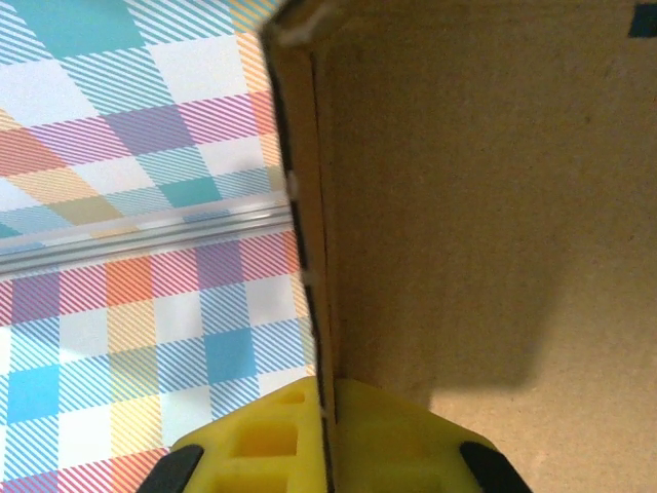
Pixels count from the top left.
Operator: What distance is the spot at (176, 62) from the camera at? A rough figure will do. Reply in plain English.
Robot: It's roughly 420 millimeters from the lens.
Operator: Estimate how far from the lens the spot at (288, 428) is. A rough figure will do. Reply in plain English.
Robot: Close to 71 millimeters.
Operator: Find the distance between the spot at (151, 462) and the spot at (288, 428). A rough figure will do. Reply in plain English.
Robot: Just about 742 millimeters.
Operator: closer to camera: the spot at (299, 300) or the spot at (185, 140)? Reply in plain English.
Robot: That's the spot at (185, 140).
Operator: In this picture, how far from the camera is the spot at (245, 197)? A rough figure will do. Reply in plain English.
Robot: Roughly 736 millimeters from the viewpoint.
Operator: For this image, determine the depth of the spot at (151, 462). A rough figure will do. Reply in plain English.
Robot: That's 672 millimeters.
